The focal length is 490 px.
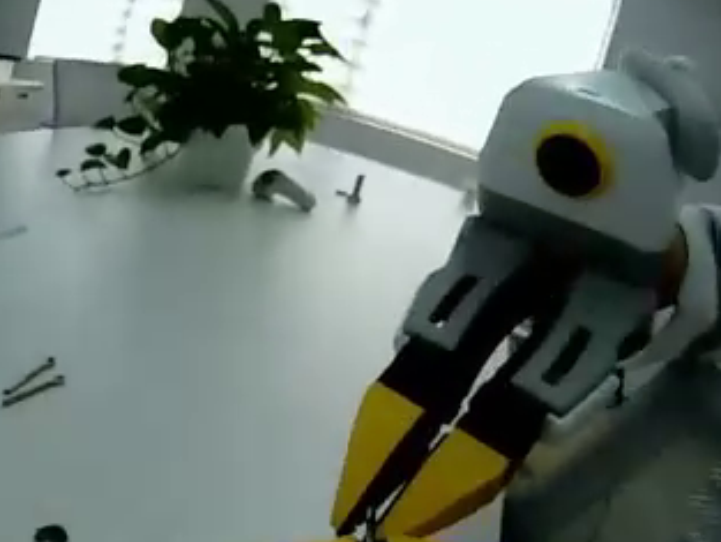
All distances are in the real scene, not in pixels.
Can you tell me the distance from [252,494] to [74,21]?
400.3 cm

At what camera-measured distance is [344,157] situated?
1780 mm

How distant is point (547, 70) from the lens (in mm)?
2164

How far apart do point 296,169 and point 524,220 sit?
1132mm

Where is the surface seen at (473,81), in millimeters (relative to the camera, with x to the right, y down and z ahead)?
(557, -955, 2286)

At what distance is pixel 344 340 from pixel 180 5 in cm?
302.8

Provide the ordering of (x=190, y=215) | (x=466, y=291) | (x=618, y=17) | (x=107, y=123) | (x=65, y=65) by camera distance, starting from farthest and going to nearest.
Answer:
(x=618, y=17)
(x=65, y=65)
(x=107, y=123)
(x=190, y=215)
(x=466, y=291)

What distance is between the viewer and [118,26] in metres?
2.842

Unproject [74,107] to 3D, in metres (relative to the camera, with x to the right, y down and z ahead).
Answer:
(-0.806, -0.487, 1.173)

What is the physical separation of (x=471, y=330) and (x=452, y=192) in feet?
5.366

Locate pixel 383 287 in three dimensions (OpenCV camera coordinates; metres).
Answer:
(0.030, 0.021, 0.628)

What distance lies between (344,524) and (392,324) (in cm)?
40.1

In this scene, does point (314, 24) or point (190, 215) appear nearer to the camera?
point (190, 215)

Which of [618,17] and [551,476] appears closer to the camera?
[551,476]

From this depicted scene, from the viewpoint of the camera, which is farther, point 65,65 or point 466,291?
point 65,65

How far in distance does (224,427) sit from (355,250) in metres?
0.474

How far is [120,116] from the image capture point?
1328 millimetres

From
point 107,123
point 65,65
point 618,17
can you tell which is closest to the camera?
point 107,123

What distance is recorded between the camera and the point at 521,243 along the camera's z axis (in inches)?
7.17

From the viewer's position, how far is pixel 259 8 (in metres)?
2.429

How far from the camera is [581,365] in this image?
147mm

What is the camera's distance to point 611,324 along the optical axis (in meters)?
0.153

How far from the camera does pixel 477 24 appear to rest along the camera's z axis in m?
2.203
